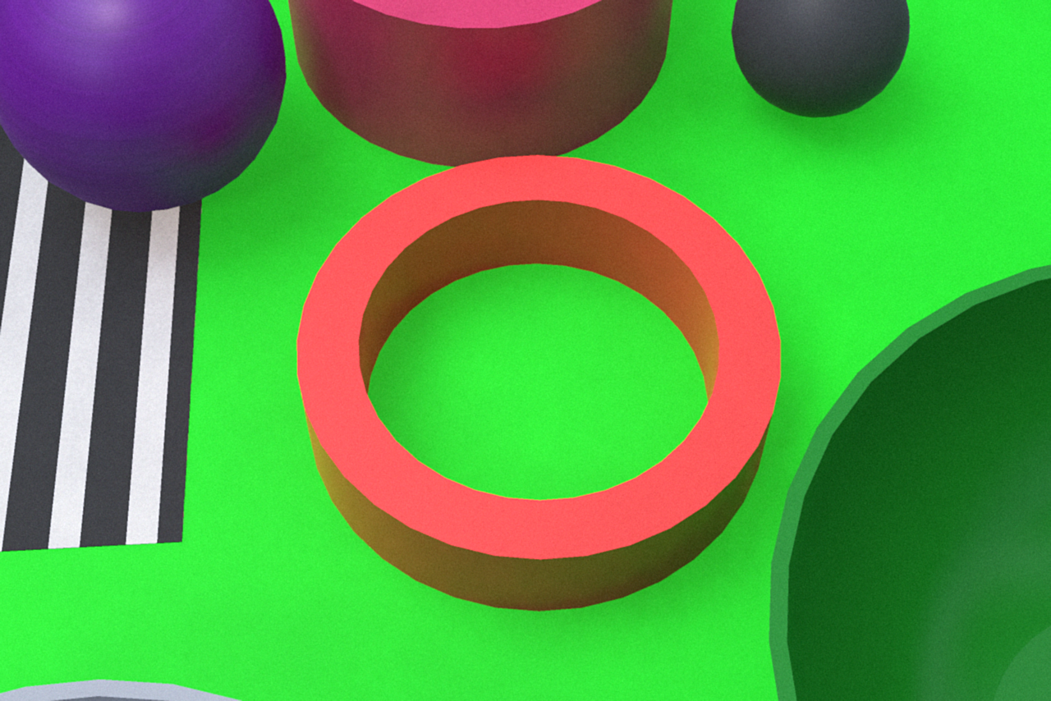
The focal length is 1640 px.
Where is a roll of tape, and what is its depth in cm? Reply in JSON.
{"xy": [549, 230], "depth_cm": 37.5}
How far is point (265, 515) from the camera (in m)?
0.35
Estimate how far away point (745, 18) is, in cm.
39.0
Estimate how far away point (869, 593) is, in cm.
31.5
